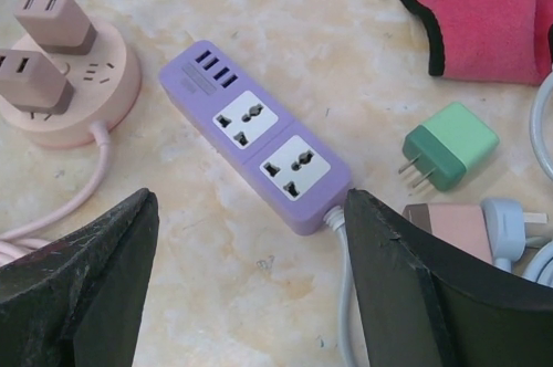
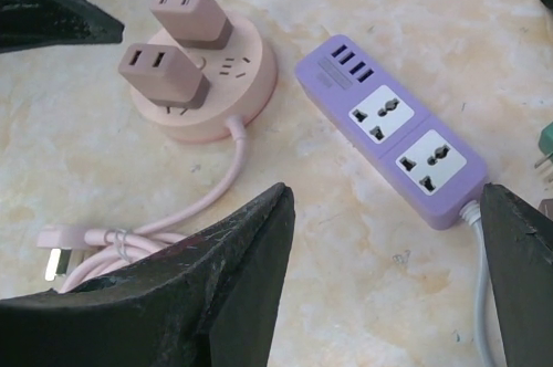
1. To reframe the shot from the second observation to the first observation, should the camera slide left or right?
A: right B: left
A
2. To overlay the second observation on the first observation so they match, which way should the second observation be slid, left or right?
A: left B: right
A
